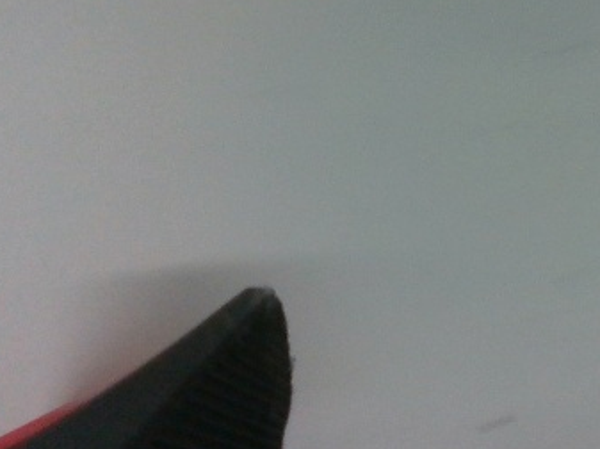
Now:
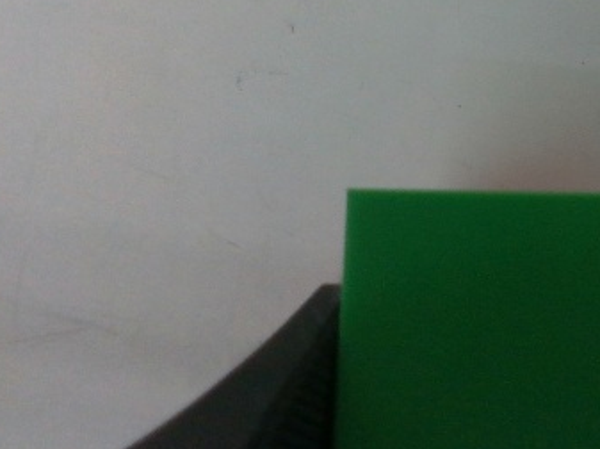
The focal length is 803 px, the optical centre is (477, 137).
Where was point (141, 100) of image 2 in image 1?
out of view
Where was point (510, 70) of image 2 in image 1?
[121, 293]
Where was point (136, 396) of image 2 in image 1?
out of view
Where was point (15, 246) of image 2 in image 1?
out of view
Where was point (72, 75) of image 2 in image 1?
out of view
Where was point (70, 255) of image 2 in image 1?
out of view
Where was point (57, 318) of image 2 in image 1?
out of view
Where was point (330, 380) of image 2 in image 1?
on the gripper
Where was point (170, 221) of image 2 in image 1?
out of view
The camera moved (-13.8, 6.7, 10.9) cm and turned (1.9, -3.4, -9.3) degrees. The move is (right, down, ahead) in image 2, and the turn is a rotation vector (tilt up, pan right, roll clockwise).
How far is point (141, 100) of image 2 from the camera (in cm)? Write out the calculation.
Match in image 1: out of view, so can't triangulate
Depth ≈ 21.5 cm
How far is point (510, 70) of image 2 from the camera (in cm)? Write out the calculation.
Match in image 1: (121, 293)
Lens distortion: small
Without the rotation = (121, 293) rotated by (-1.9, 3.4, 9.3) degrees = (153, 262)
Shift in x = 153 − 510 = -357 px
Pixels from centre = 153 − 477 = -324 px
Depth = (focal length × move right − pixels from centre × move ahead) ÷ shift = (803 × (-13.8) − (-324) × 10.9) ÷ (-357) = (-11081.4 − (-3531.6)) ÷ (-357) = -7549.8 ÷ (-357) = 21.1 cm
